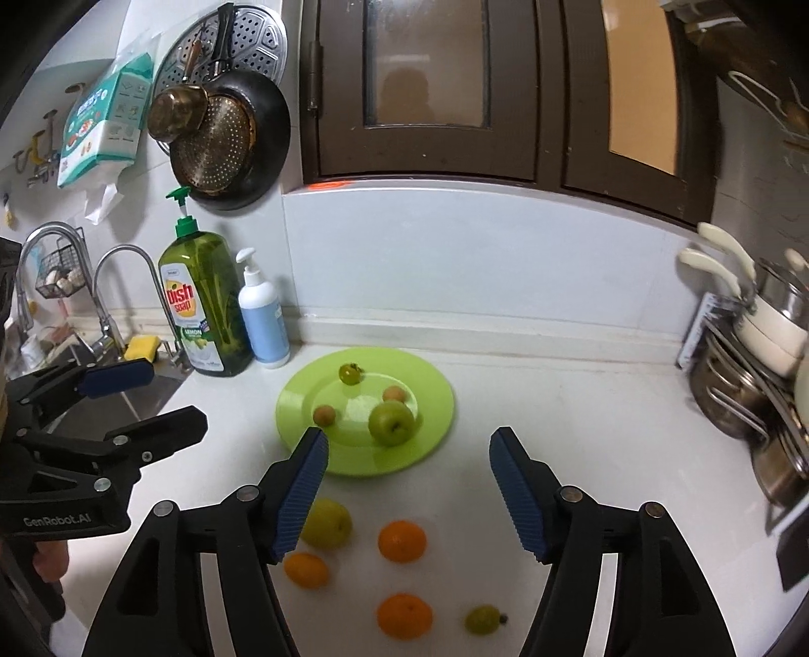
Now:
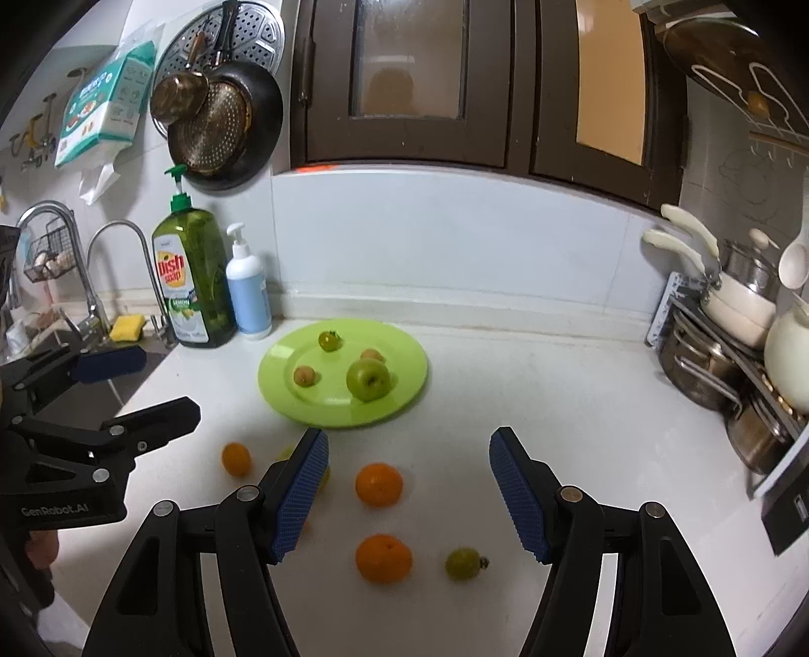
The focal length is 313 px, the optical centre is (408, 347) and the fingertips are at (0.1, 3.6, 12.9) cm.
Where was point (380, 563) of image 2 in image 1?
[401, 621]
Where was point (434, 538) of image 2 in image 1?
[454, 595]
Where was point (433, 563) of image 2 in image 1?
[452, 619]
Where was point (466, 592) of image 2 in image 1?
[484, 644]
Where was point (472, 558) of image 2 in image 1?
[492, 616]
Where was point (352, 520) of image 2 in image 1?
[374, 576]
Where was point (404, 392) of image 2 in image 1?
[429, 437]
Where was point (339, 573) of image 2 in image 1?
[360, 627]
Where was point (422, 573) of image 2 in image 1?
[442, 629]
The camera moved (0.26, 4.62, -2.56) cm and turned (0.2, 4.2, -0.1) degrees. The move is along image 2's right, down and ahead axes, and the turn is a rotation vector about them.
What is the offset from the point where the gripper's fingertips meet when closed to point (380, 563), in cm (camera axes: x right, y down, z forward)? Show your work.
Same point in image 1: (401, 621)
Lens distortion: too large to triangulate
Estimated depth ~ 18.4 cm
Right of the camera ~ -2.0 cm
Down from the camera ~ 15.4 cm
Offset = (right, down, depth) - fingertips = (-2.0, 15.4, 18.4) - (0.1, 3.6, 12.9) = (-2.1, 11.8, 5.5) cm
Between the fingers? no
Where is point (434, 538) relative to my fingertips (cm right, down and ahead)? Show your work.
Same point in image 1: (454, 595)
Lens distortion: too large to triangulate
Estimated depth ~ 23.2 cm
Right of the camera ~ 2.2 cm
Down from the camera ~ 16.5 cm
Offset = (right, down, depth) - fingertips = (2.2, 16.5, 23.2) - (0.1, 3.6, 12.9) = (2.1, 12.9, 10.3) cm
Between the fingers? no
